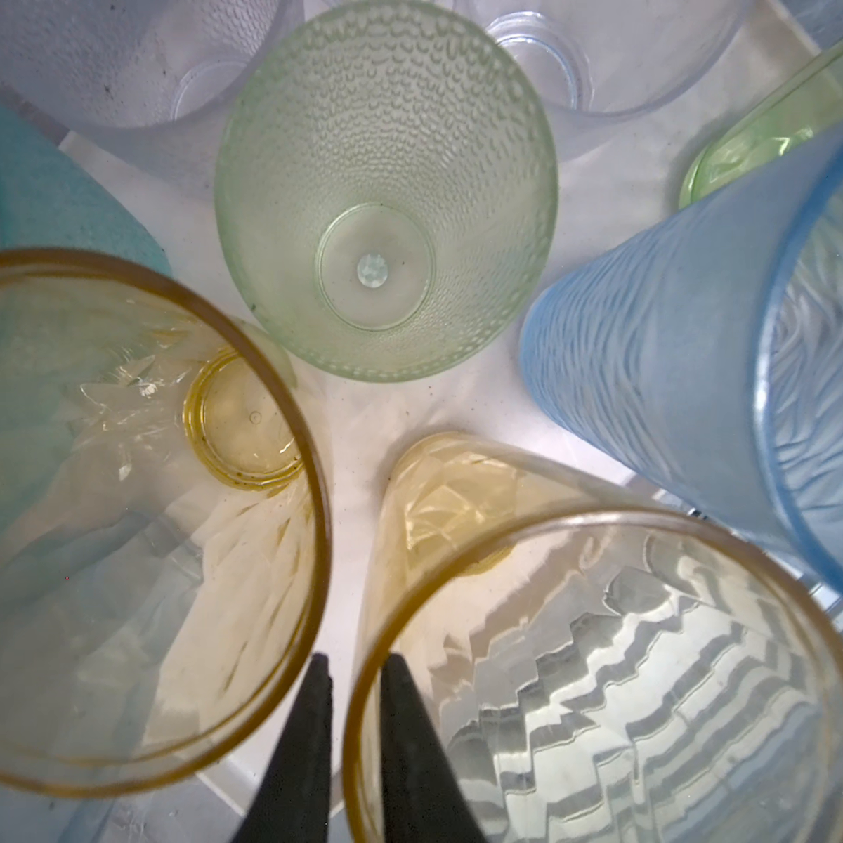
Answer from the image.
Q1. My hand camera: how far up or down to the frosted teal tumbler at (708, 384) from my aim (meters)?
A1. 0.057 up

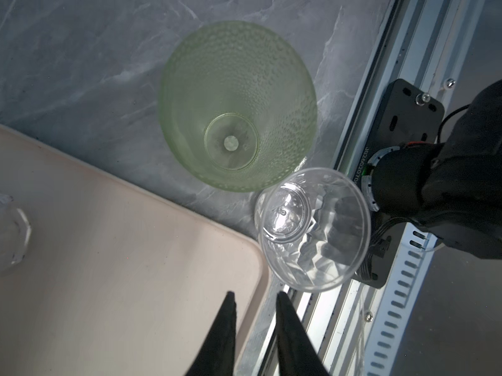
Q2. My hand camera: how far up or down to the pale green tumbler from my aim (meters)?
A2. 0.034 up

